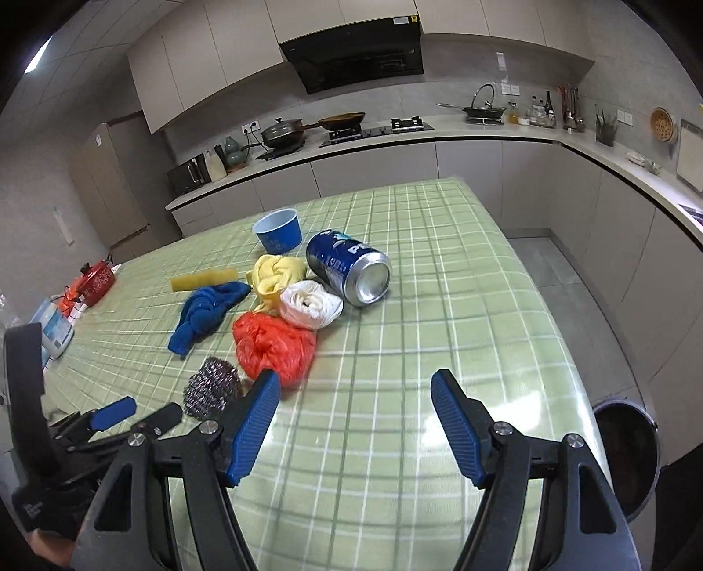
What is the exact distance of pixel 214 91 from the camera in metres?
1.29

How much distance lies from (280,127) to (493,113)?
1499 mm

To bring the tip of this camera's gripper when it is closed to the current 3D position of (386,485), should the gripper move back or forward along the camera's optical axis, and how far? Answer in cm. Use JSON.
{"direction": "forward", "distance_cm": 3.5}

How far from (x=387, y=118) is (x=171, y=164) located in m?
2.04

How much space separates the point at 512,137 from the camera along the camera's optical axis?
122.3 centimetres

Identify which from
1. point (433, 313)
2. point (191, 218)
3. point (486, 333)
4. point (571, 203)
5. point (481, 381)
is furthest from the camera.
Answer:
point (191, 218)

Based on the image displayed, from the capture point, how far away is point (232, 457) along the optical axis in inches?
2.52

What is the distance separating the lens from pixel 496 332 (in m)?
0.24

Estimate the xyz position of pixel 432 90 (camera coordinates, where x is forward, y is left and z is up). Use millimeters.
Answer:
(1489, -585, 1587)

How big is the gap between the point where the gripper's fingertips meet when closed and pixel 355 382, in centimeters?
11.3

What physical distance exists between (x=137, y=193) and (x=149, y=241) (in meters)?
0.45

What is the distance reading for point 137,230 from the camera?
172.0 cm

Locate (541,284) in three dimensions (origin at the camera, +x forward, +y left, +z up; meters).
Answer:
(1.361, -1.150, 0.114)

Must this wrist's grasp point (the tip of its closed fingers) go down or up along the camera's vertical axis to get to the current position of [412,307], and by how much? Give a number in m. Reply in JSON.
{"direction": "up", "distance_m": 0.032}

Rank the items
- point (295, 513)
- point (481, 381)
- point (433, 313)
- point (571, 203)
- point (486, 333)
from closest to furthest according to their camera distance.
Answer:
point (295, 513) < point (481, 381) < point (486, 333) < point (433, 313) < point (571, 203)

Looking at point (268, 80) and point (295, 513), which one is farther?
point (268, 80)

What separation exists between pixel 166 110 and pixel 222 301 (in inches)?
88.09

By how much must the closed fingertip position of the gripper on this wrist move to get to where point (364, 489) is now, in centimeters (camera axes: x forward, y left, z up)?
(3.6, -0.6, -10.1)

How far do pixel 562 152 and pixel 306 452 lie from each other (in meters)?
1.94

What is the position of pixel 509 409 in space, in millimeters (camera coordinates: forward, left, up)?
(180, -126, -86)

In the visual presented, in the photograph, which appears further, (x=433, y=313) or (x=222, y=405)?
(x=433, y=313)

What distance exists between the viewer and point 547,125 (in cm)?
130.2

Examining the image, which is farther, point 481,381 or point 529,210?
point 529,210

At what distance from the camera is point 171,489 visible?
0.17 m

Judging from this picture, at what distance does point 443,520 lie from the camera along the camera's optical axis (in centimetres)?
13.3

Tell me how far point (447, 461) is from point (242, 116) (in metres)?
2.50

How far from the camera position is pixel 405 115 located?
167.1 centimetres
